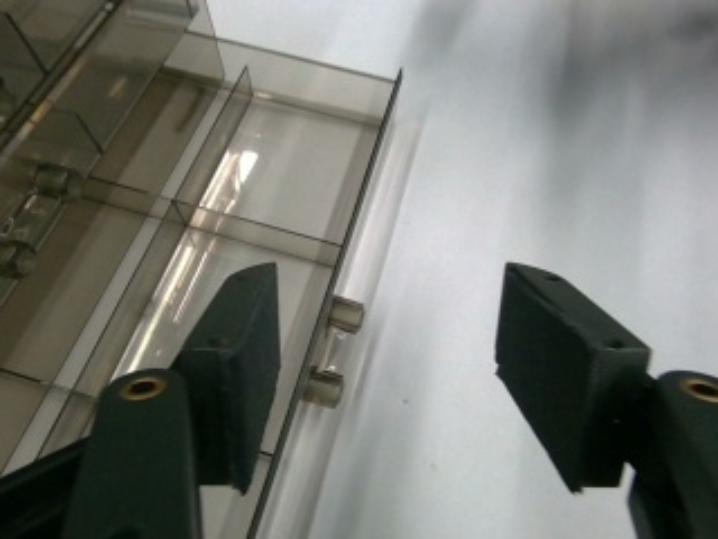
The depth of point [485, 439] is 16.2 centimetres.
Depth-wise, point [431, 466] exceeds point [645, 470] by 8.9 centimetres.
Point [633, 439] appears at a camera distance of 7.2 centimetres.
